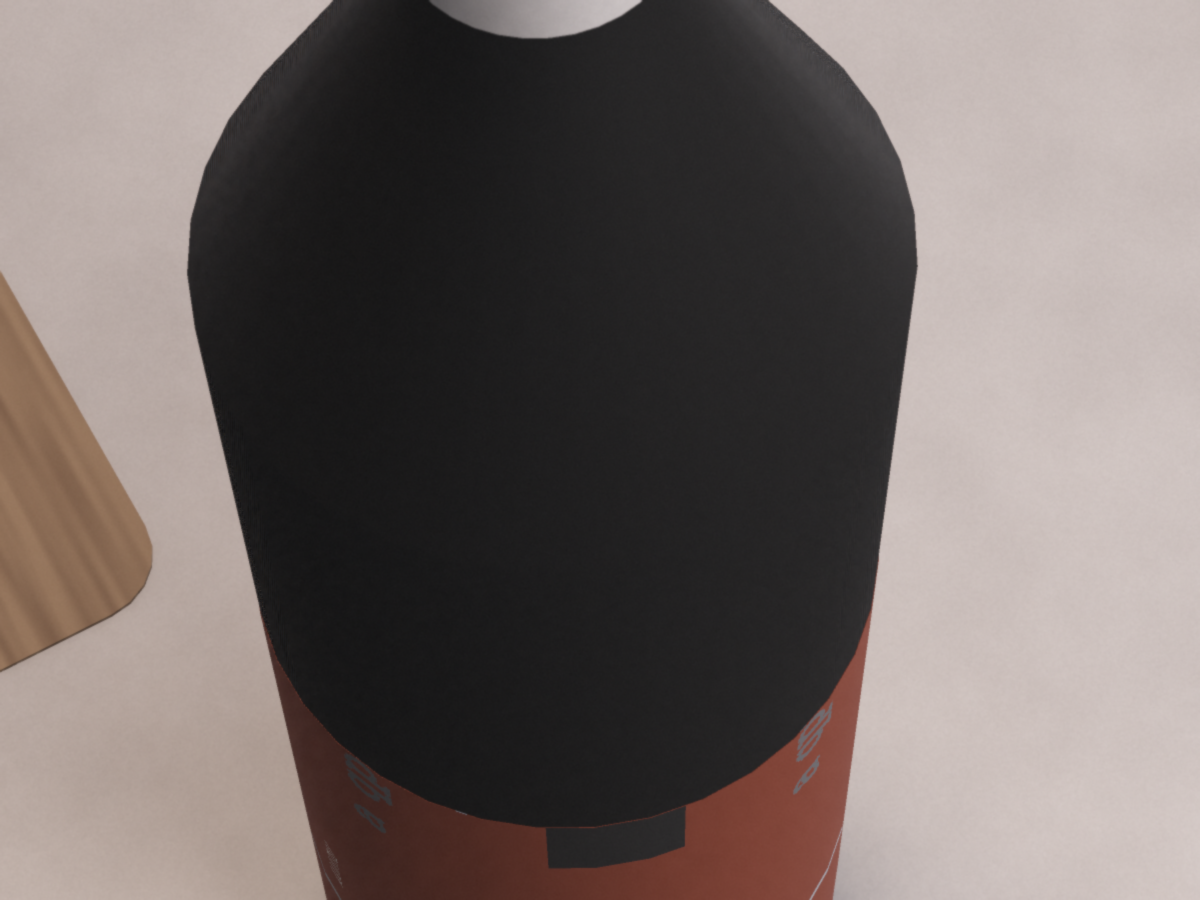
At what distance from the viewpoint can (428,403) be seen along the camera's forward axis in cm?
37.1

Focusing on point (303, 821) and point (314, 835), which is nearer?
point (314, 835)

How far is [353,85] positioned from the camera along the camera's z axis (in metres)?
0.361

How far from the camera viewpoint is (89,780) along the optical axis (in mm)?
620

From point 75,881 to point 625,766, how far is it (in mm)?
208

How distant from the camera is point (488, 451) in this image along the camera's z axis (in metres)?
0.372

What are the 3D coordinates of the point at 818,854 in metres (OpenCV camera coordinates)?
(0.034, 0.062, 0.513)

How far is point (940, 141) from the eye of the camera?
68.7 cm

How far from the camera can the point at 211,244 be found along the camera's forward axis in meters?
0.394

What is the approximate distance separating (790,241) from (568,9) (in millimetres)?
49

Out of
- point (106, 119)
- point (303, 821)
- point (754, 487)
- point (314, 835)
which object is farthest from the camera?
point (106, 119)

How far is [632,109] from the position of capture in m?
0.351

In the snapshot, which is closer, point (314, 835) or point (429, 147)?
point (429, 147)

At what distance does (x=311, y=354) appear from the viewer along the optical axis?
377 mm

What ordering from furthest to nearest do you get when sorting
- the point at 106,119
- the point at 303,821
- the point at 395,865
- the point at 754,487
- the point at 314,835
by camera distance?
the point at 106,119 > the point at 303,821 > the point at 314,835 > the point at 395,865 > the point at 754,487

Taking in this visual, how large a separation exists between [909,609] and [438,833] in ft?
0.641

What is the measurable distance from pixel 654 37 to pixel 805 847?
0.609ft

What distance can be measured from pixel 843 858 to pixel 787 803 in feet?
0.462

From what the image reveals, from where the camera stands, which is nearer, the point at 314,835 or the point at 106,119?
the point at 314,835

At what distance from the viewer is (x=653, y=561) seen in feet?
1.253

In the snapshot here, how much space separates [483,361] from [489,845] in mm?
111

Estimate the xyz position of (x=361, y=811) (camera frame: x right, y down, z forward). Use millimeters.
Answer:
(-34, 51, 472)

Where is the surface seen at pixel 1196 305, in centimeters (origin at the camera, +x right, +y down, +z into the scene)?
(11.9, -2.9, 66.7)
